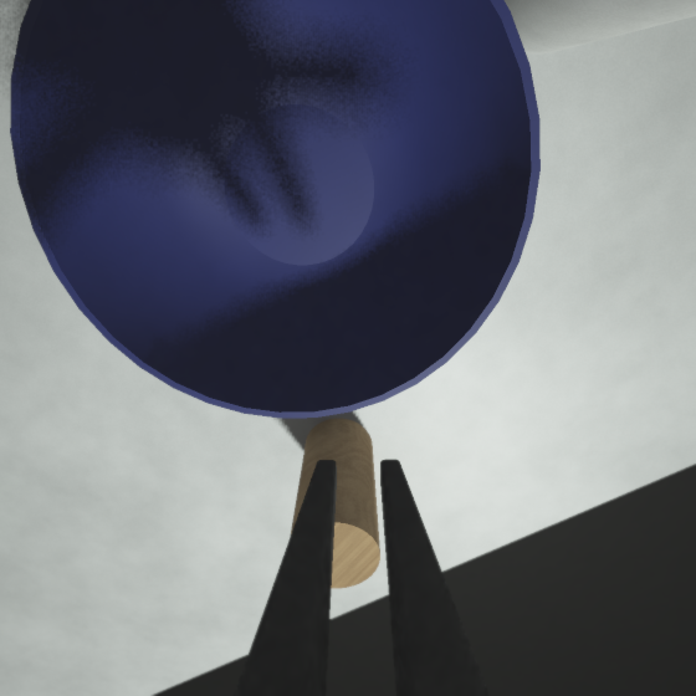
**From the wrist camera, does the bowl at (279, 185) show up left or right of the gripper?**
left

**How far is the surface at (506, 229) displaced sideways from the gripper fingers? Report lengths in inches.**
right: 2.1 inches

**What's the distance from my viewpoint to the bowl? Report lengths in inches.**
roughly 7.8 inches

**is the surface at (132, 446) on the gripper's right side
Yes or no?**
no

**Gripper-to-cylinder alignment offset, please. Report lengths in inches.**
left: 0.1 inches, down: 2.0 inches

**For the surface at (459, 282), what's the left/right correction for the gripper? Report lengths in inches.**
right: 1.7 inches

